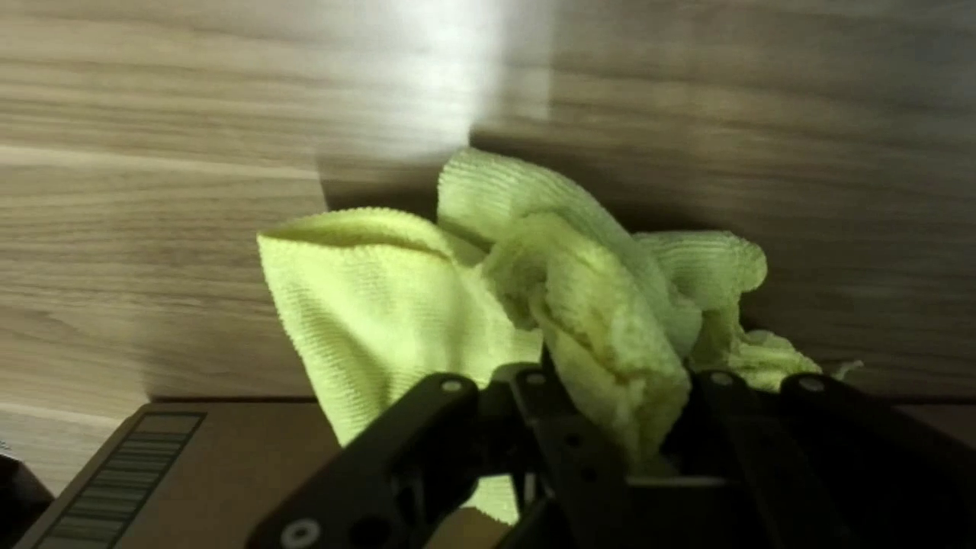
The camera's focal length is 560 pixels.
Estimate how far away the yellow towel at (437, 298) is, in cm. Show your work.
Actual size ≈ 14.0 cm
Edges: (267, 283), (740, 327)
Size in pixels = sqrt((740 - 267)^2 + (327 - 283)^2) = 475 px
Distance from the camera = focal length * actual size / size in pixels = 560 * 14.0 / 475 = 16.5 cm
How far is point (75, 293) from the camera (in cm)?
24.5
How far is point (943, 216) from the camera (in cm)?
15.3
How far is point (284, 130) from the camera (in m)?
0.176
